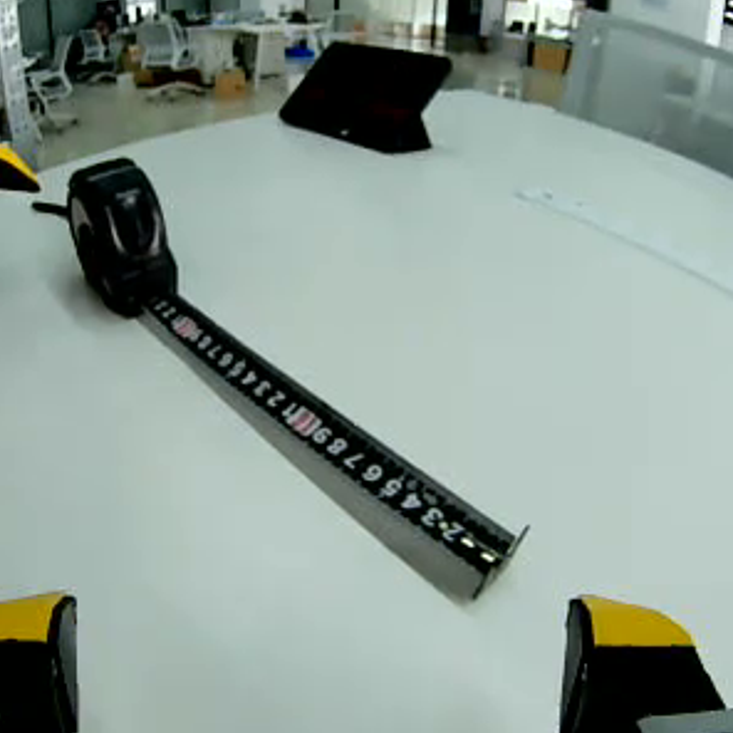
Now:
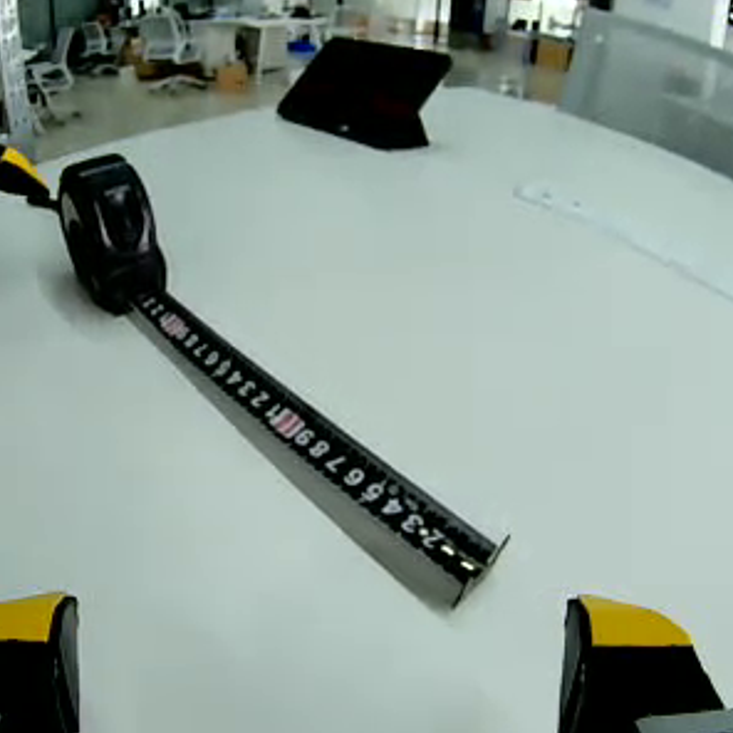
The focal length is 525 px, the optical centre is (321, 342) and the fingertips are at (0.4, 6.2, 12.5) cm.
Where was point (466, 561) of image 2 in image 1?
[486, 552]
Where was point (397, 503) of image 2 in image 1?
[416, 498]
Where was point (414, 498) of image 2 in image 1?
[433, 493]
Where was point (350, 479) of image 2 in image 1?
[368, 475]
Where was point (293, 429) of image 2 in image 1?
[310, 427]
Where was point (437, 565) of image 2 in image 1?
[457, 558]
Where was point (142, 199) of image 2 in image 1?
[152, 202]
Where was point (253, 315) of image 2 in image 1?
[263, 316]
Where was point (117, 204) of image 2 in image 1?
[128, 207]
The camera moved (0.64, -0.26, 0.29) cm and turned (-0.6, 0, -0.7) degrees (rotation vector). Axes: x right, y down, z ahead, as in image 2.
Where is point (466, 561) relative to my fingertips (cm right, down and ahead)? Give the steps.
Match in image 1: (486, 552)
Lens distortion: too large to triangulate
Depth ≈ 16.3 cm
Right of the camera ≈ 4.9 cm
Down from the camera ≈ 7.4 cm
Offset = (right, down, depth) - fingertips = (4.9, 7.4, 16.3) - (0.4, 6.2, 12.5) = (4.5, 1.2, 3.8) cm
Between the fingers? no
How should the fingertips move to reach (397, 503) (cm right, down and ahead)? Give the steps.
Match in image 1: (416, 498)
Lens distortion: small
Without the rotation = (416, 498) rotated by (0.6, 0, 0.7) degrees = (414, 493)
Parallax in x = 414 - 397 = 17 px
Pixels from centre = 414 - 321 = 93 px
Depth = (focal length · move right - pixels from centre · move ahead) / parallax = (525 · 0.64 - 93 · 0.29) / 17 = (336 - 26.97) / 17 = 309.03 / 17 = 18.2 cm
Right of the camera ≈ 2.7 cm
Down from the camera ≈ 5.8 cm
Offset = (right, down, depth) - fingertips = (2.7, 5.8, 18.2) - (0.4, 6.2, 12.5) = (2.3, -0.4, 5.7) cm
Between the fingers? no
